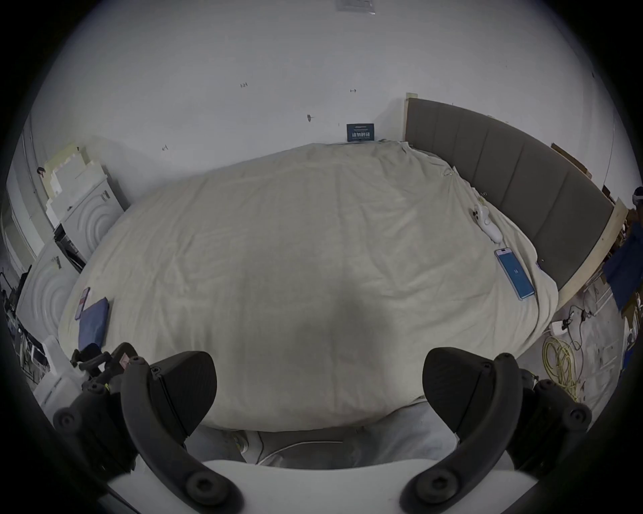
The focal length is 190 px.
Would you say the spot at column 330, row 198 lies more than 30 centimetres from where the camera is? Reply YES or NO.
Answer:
YES
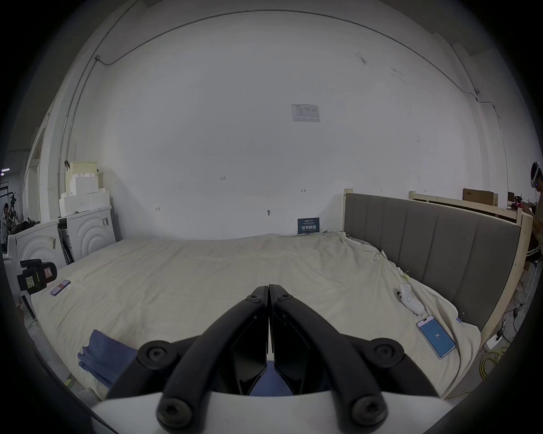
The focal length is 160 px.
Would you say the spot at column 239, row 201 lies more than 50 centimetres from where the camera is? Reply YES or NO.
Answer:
YES
